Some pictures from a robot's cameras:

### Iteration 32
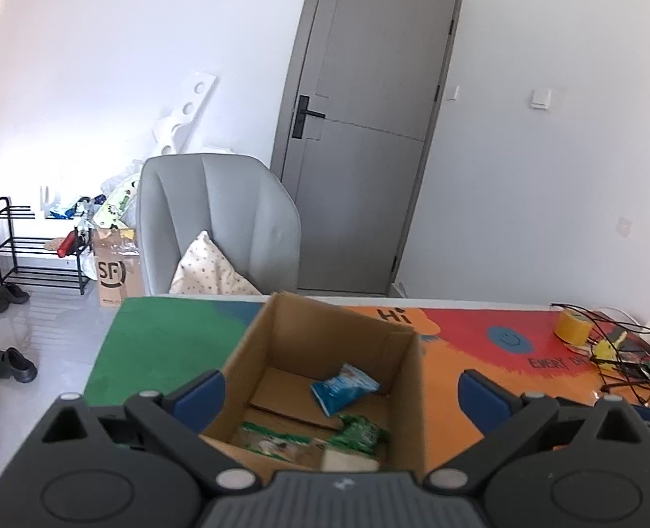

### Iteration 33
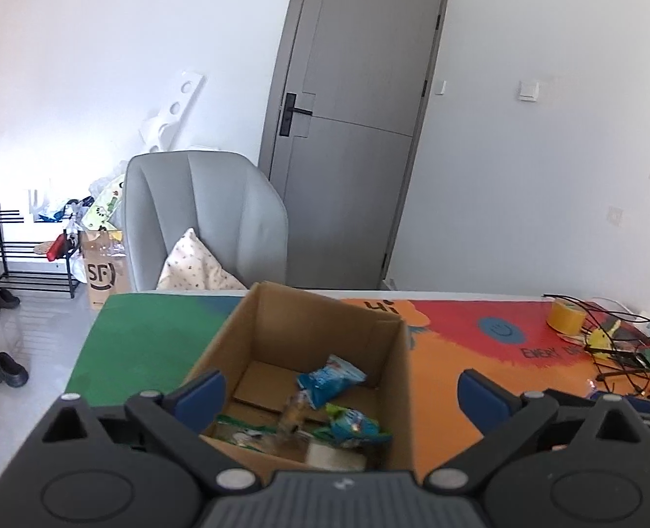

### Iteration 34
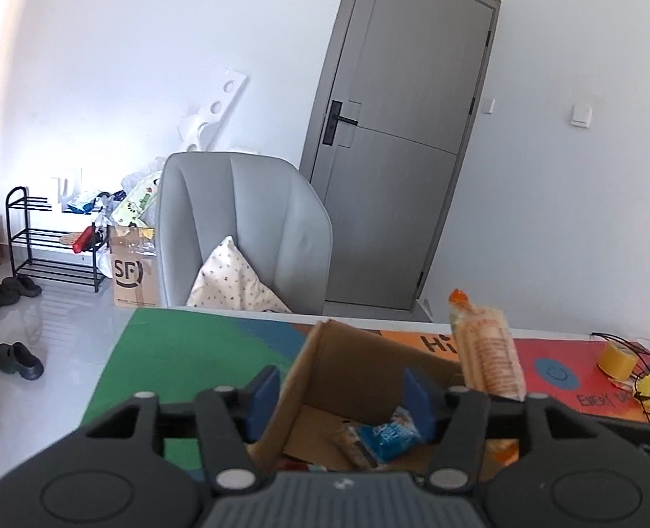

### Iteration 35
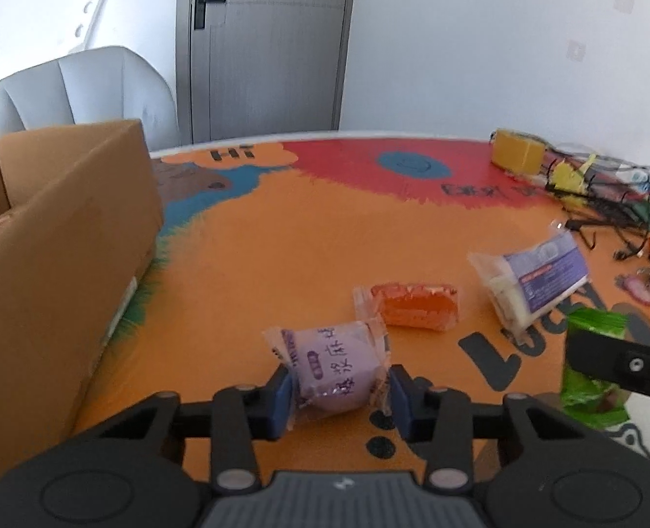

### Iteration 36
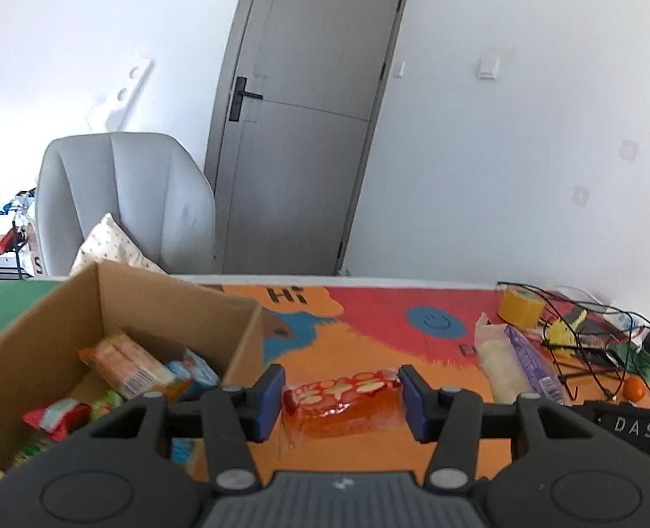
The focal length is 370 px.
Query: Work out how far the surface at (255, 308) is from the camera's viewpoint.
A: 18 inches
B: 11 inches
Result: B: 11 inches
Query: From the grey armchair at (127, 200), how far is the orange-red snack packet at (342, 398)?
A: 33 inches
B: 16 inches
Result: A: 33 inches
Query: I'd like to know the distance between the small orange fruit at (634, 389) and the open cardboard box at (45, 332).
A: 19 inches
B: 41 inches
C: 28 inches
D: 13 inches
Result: C: 28 inches
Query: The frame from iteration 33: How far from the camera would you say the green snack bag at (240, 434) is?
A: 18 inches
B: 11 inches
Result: B: 11 inches
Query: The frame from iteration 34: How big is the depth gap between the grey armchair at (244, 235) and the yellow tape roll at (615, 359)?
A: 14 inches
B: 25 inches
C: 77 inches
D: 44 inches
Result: A: 14 inches
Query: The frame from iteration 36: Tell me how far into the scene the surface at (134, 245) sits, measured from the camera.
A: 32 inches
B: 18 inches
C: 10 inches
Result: A: 32 inches
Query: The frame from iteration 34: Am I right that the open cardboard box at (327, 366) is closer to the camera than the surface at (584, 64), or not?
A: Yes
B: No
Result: A: Yes
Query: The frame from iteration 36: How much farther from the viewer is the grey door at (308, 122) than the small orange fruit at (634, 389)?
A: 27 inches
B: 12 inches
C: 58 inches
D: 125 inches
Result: C: 58 inches
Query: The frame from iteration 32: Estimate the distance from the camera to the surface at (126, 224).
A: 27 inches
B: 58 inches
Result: B: 58 inches
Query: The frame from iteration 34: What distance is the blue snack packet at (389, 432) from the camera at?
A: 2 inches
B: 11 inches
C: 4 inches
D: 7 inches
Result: B: 11 inches
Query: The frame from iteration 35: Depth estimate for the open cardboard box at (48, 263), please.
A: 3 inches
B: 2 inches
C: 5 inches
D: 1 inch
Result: C: 5 inches
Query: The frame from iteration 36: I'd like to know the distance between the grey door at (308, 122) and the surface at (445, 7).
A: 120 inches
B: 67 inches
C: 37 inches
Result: C: 37 inches
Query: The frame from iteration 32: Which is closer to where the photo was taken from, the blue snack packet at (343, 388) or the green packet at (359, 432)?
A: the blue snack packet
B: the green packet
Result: B: the green packet
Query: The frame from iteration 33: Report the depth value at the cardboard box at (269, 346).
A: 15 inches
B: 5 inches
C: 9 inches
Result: A: 15 inches
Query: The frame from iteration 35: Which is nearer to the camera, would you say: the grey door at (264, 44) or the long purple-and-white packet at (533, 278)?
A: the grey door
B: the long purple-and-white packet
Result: B: the long purple-and-white packet
